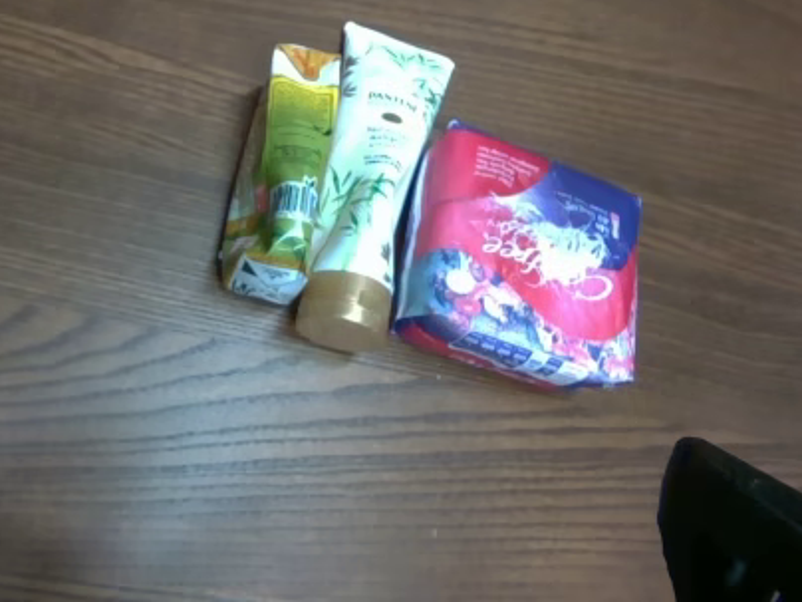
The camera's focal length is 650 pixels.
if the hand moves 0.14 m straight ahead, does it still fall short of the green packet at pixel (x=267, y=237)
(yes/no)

Yes.

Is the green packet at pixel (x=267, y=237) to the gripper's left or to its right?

Left.

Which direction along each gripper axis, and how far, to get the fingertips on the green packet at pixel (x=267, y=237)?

Left: 0.022 m; down: 0.061 m; forward: 0.209 m.

